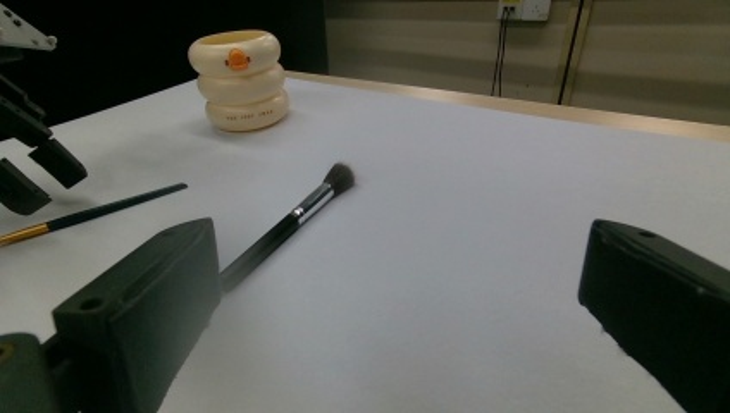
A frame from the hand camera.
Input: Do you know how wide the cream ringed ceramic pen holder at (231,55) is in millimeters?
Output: Around 97 mm
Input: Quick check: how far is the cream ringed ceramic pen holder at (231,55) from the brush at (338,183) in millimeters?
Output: Around 197 mm
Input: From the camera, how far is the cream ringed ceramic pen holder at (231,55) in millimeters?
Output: Around 389 mm
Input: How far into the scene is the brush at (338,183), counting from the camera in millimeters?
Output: Around 312 mm
